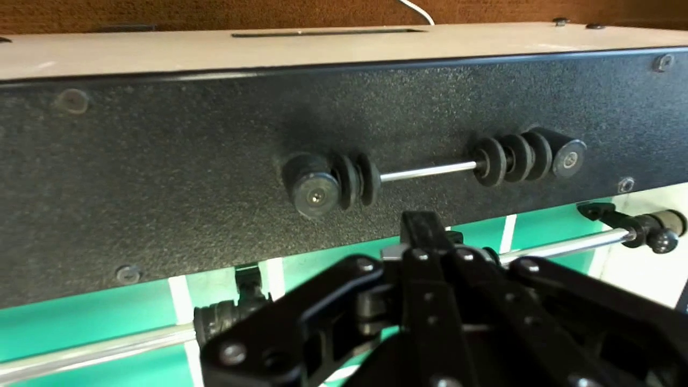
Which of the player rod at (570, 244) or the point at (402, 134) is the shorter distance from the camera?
The point at (402, 134).
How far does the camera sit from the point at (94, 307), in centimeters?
32.6 centimeters or so.
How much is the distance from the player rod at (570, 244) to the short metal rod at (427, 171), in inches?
Around 9.5 inches.
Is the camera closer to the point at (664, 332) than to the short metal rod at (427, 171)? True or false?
True.
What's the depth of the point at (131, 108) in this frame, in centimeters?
Approximately 18.0 centimeters.
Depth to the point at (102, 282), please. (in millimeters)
210 millimeters or so.
